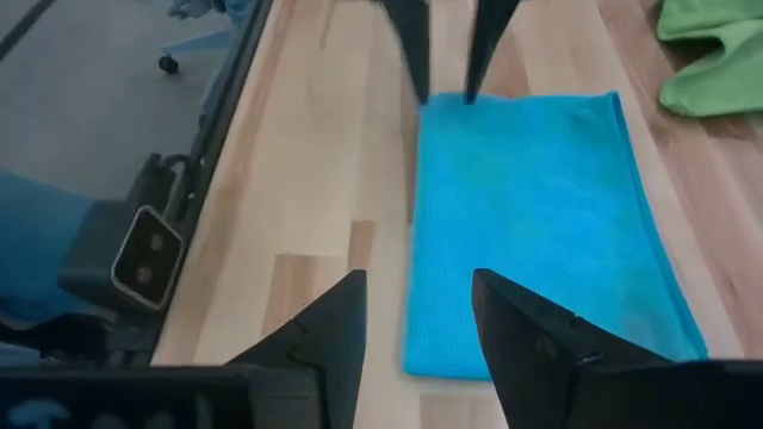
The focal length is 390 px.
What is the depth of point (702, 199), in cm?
26.4
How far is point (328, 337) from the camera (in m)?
0.066
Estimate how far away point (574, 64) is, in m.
0.334
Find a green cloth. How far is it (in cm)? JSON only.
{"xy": [717, 87], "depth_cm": 30.4}
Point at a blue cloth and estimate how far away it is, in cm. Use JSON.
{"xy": [533, 213], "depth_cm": 24.7}
